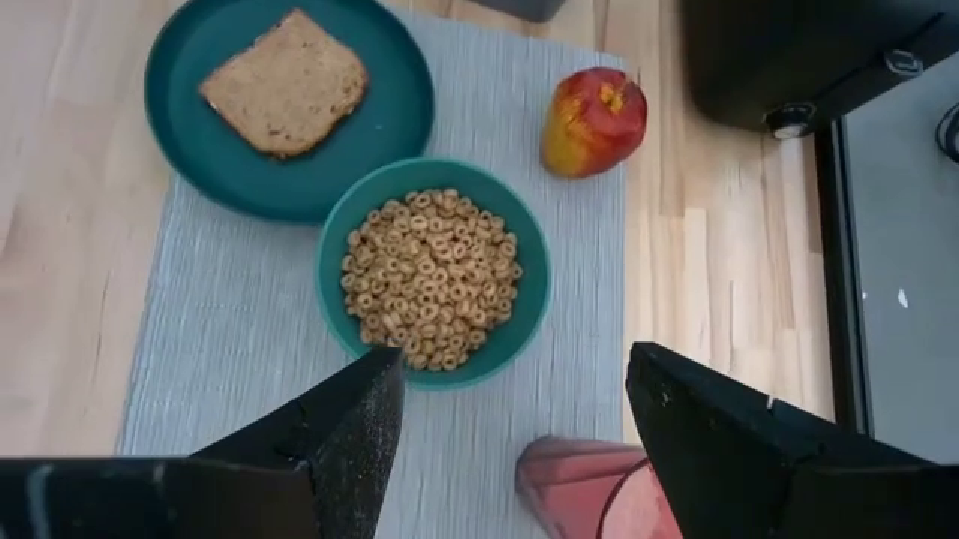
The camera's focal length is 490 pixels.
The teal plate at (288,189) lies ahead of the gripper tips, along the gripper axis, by 26.2 cm.
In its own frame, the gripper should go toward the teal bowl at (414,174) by 5.1 cm left and 0.2 cm up.
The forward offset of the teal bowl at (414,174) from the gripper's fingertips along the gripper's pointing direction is 23.7 cm.
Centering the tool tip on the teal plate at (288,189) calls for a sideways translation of 14.7 cm left.
